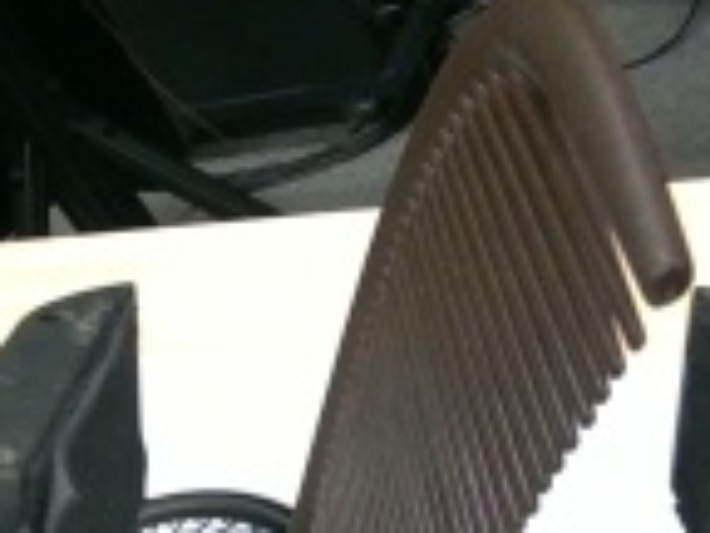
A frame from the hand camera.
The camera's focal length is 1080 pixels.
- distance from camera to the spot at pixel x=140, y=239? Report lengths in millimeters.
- ~501 mm
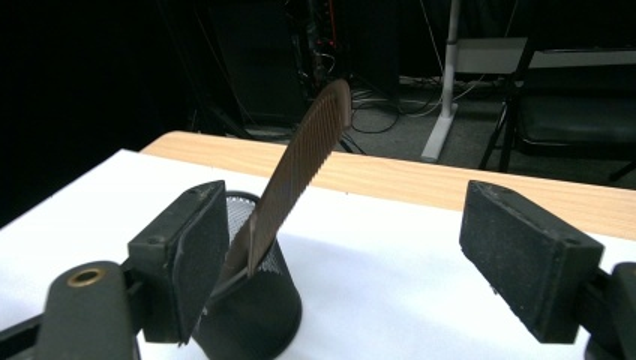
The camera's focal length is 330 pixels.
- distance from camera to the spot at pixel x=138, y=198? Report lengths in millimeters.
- ~415 mm
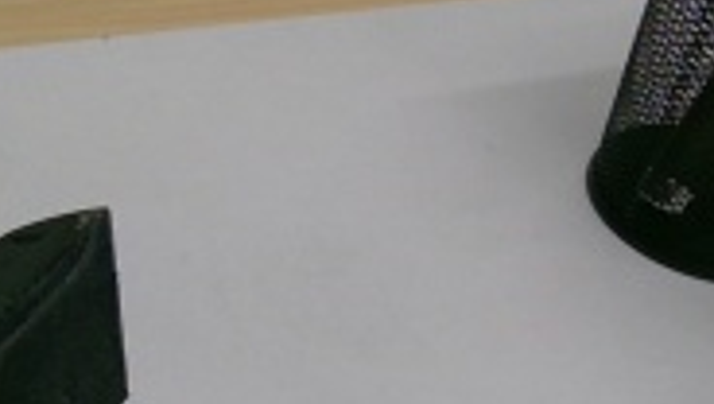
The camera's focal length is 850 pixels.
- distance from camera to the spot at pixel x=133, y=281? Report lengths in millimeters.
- ~248 mm
